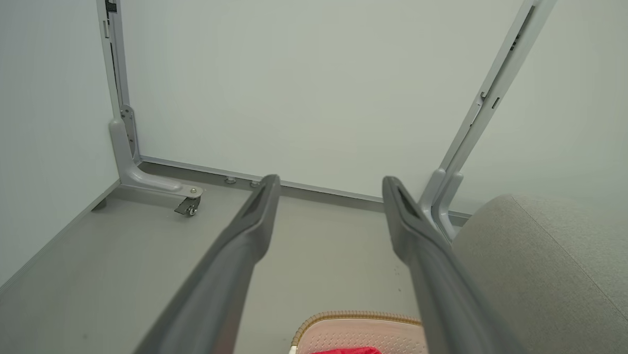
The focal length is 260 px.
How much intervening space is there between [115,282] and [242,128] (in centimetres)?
47.6

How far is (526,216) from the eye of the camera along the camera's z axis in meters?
0.529

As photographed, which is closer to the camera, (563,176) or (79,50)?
(79,50)

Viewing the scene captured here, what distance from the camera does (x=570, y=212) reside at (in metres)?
0.519

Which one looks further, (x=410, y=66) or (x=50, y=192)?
(x=410, y=66)

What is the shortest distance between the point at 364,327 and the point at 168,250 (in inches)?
19.70

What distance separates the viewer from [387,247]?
81.0 centimetres

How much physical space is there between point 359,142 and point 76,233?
78.2 centimetres

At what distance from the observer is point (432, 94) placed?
70.8cm

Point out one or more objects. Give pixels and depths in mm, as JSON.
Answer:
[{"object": "seat", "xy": [554, 262], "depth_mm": 439}]

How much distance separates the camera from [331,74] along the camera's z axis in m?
0.680

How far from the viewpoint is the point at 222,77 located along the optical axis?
26.83 inches

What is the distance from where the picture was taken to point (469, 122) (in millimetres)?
757

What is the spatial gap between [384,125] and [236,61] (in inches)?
17.51

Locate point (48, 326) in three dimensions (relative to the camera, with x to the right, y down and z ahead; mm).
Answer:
(-495, 279, 468)

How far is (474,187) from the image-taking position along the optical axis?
87.8 centimetres

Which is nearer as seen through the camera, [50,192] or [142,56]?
[50,192]

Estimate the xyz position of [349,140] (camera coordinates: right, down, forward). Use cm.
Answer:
(10.8, -11.2, 78.3)
